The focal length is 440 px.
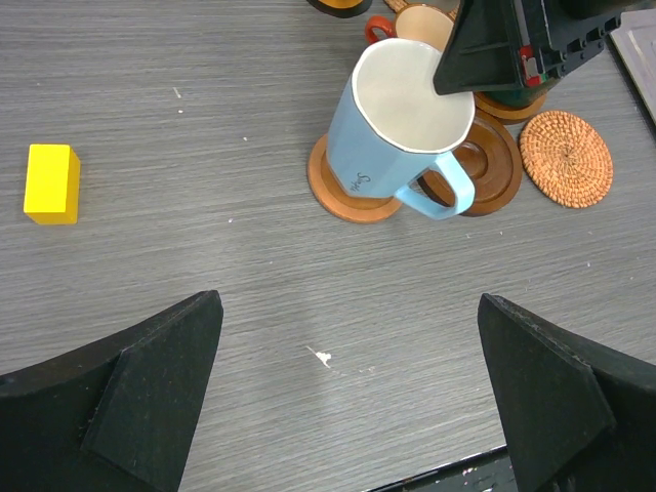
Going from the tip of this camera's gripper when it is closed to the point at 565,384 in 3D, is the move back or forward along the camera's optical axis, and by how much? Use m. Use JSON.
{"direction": "back", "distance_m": 0.064}

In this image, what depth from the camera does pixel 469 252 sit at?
15.14 inches

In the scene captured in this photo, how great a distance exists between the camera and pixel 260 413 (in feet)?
1.041

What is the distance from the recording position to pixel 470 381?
0.353m

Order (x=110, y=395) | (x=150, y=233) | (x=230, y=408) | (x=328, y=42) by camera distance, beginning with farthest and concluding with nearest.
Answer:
1. (x=328, y=42)
2. (x=150, y=233)
3. (x=230, y=408)
4. (x=110, y=395)

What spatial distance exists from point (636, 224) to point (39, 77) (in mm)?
554

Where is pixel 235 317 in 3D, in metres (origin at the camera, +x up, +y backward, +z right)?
(-0.053, -0.332, -0.068)

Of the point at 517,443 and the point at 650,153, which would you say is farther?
the point at 650,153

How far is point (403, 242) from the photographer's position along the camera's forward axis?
1.229ft

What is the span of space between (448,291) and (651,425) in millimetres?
316

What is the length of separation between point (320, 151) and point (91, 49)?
0.202m

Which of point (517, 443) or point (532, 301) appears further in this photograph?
point (532, 301)

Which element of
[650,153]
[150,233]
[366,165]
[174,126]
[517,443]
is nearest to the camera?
[517,443]

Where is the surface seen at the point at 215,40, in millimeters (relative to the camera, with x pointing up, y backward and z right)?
(180, -394, -98)

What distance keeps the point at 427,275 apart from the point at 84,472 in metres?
0.320

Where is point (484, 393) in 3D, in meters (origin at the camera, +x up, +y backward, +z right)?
(-0.120, -0.352, 0.128)

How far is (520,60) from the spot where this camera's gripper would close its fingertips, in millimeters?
158

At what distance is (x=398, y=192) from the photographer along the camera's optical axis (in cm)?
32.6

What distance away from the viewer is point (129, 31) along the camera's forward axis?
1.247 ft

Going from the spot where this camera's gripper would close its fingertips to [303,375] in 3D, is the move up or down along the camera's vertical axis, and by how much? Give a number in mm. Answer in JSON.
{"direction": "down", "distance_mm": 78}

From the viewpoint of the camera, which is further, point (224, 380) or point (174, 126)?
point (174, 126)

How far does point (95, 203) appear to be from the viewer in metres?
0.336

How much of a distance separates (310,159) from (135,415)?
299 mm

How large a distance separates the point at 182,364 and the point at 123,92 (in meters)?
0.316

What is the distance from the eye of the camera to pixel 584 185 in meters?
0.423

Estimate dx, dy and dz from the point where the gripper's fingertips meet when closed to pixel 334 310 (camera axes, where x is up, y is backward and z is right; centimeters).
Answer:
(-3.2, -19.9, -0.1)

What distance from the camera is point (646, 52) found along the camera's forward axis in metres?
0.501
